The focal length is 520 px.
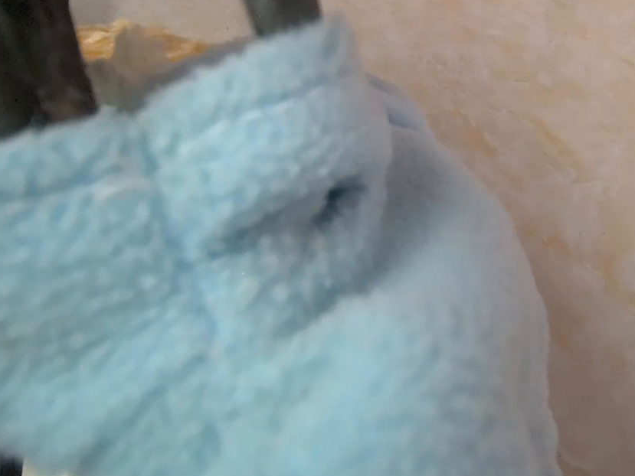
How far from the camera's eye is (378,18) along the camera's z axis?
47.3 cm

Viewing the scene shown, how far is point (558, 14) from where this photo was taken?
0.46m

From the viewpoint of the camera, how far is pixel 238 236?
0.161 ft

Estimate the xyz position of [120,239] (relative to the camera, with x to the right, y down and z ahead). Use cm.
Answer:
(-1.7, 0.0, 4.9)

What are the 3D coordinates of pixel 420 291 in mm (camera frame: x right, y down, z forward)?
(11, 5, 57)

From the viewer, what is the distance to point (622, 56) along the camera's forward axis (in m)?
0.42

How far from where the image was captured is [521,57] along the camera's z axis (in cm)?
42.4

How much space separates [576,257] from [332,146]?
29.6 centimetres

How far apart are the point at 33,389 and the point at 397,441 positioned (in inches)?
1.30

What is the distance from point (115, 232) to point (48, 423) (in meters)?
0.02

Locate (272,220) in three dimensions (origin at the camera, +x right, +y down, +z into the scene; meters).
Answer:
(-0.004, -0.002, 0.050)

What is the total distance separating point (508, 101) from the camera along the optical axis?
1.274 feet

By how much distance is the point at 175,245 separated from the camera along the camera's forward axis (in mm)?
49

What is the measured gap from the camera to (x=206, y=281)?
0.05 meters

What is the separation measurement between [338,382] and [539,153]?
34.9cm

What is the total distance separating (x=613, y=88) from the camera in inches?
15.46
